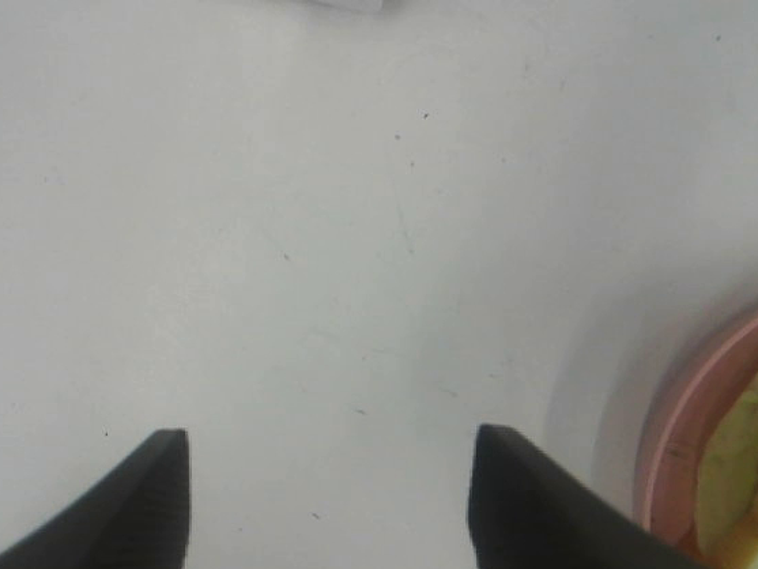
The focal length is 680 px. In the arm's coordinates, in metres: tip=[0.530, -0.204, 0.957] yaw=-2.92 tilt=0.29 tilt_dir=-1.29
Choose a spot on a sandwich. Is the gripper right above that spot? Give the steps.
Sandwich: at (727, 482)
Going straight down, the gripper lands at: (327, 333)
Gap right in the image ≈ 0.174 m
Gap up in the image ≈ -0.059 m
Image right, in the arm's axes = (cos(yaw), sin(yaw)) = (cos(-2.92), sin(-2.92)) = (-0.976, -0.220)
Image up, in the arm's axes = (-sin(yaw), cos(yaw)) = (0.220, -0.976)
Move = gap right × image right + gap up × image up = 0.174 × (-0.976, -0.220) + (-0.059) × (0.220, -0.976) = (-0.183, 0.019) m
New position = tip + move = (0.530, -0.204) + (-0.183, 0.019) = (0.347, -0.185) m
Distance to move = √((-0.183)² + 0.019²) = 0.184 m
Lined up (within 0.02 m)? 0.184 ≥ 0.02, so no
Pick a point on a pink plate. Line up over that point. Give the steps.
Pink plate: at (677, 444)
Going straight down, the gripper lands at: (327, 333)
Gap right in the image ≈ 0.160 m
Gap up in the image ≈ -0.047 m
Image right, in the arm's axes = (cos(yaw), sin(yaw)) = (cos(-2.92), sin(-2.92)) = (-0.976, -0.220)
Image up, in the arm's axes = (-sin(yaw), cos(yaw)) = (0.220, -0.976)
Move = gap right × image right + gap up × image up = 0.160 × (-0.976, -0.220) + (-0.047) × (0.220, -0.976) = (-0.166, 0.011) m
New position = tip + move = (0.530, -0.204) + (-0.166, 0.011) = (0.364, -0.193) m
Distance to move = √((-0.166)² + 0.011²) = 0.166 m
Lined up already (within 0.02 m)? 0.166 ≥ 0.02, so no
